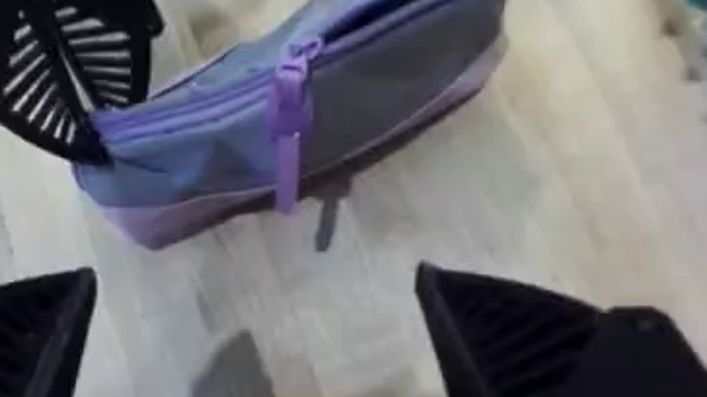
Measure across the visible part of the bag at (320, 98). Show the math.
Actual span ≈ 20.4 cm
Opposite edges: (106, 213), (505, 0)
Span in the image = sqrt((505 - 106)^2 + (213 - 0)^2) = 452 px
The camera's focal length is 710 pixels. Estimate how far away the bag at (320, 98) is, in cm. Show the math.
Depth = focal length * actual span / span in the image = 710 * 20.4 / 452 = 32.0 cm
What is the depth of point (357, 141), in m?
0.33
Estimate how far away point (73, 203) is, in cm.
39.9
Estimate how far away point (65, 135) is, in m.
0.31
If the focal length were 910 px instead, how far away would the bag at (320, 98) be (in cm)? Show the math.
Depth = focal length * actual span / span in the image = 910 * 20.4 / 452 = 41.1 cm
